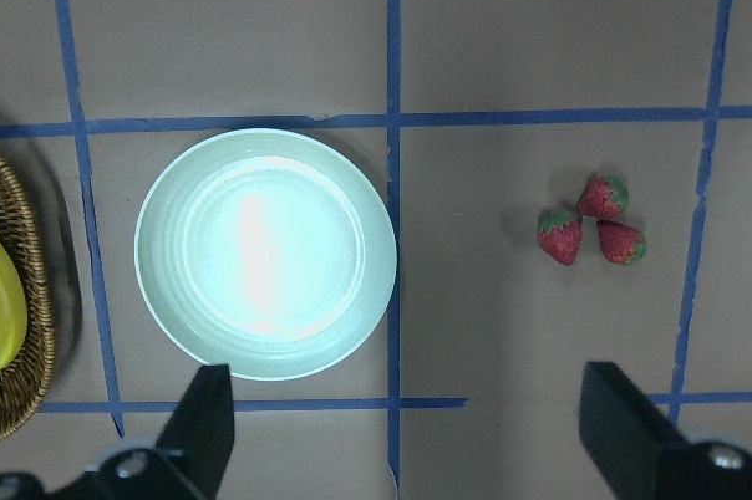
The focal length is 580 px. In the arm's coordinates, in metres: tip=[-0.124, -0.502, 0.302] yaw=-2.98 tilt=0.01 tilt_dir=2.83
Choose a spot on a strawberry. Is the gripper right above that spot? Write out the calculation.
Strawberry: pixel (559, 231)
Spot straight below the gripper: (383, 211)
Gap right in the image: about 0.131 m
Gap up in the image: about -0.017 m
Image right, in the arm's axes = (cos(yaw), sin(yaw)) = (cos(-2.98), sin(-2.98)) = (-0.987, -0.161)
Image up, in the arm's axes = (-sin(yaw), cos(yaw)) = (0.161, -0.987)
Move = gap right * image right + gap up * image up = 0.131 * (-0.987, -0.161) + (-0.017) * (0.161, -0.987) = (-0.132, -0.004) m
New position = tip + move = (-0.124, -0.502) + (-0.132, -0.004) = (-0.256, -0.506) m
Distance to move = sqrt((-0.132)^2 + (-0.004)^2) = 0.132 m
Lined up (within 0.02 m)? 0.132 >= 0.02, so no
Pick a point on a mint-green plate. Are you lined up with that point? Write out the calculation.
Mint-green plate: pixel (267, 240)
Spot straight below the gripper: (383, 211)
Gap right in the image: about -0.090 m
Gap up in the image: about -0.026 m
Image right, in the arm's axes = (cos(yaw), sin(yaw)) = (cos(-2.98), sin(-2.98)) = (-0.987, -0.161)
Image up, in the arm's axes = (-sin(yaw), cos(yaw)) = (0.161, -0.987)
Move = gap right * image right + gap up * image up = -0.090 * (-0.987, -0.161) + (-0.026) * (0.161, -0.987) = (0.085, 0.040) m
New position = tip + move = (-0.124, -0.502) + (0.085, 0.040) = (-0.039, -0.462) m
Distance to move = sqrt(0.085^2 + 0.040^2) = 0.094 m
Lined up (within 0.02 m)? 0.094 >= 0.02, so no
